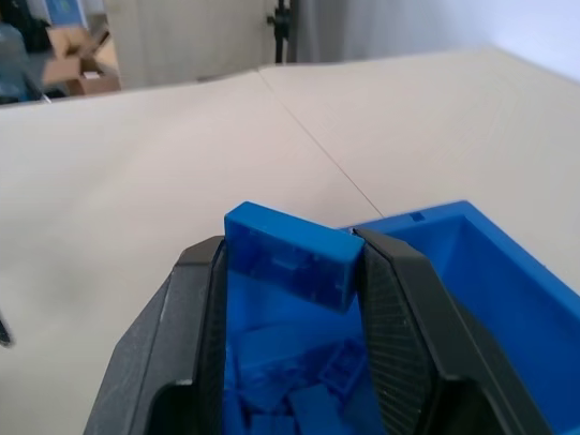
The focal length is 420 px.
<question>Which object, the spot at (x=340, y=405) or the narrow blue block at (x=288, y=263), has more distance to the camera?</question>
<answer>The spot at (x=340, y=405)</answer>
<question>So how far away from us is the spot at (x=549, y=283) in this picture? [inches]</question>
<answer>Approximately 7.2 inches</answer>
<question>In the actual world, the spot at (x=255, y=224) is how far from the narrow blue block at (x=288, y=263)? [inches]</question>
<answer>Approximately 0.5 inches</answer>
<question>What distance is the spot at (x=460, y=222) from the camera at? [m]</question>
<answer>Approximately 0.213 metres</answer>
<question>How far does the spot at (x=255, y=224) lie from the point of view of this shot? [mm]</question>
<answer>Approximately 96 millimetres</answer>
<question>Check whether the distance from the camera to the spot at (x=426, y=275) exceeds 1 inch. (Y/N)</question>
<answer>Y</answer>
